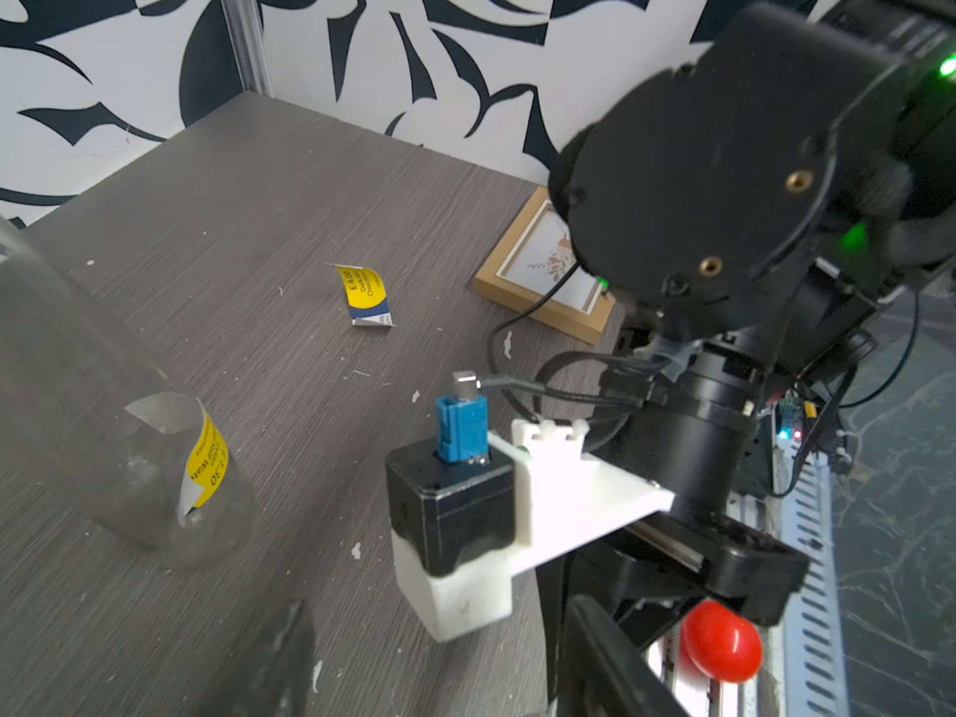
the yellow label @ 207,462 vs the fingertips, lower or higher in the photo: Higher.
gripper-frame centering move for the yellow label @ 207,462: 13 centimeters to the left, 6 centimeters down.
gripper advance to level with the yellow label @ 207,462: 14 centimeters.
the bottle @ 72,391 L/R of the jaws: Left.
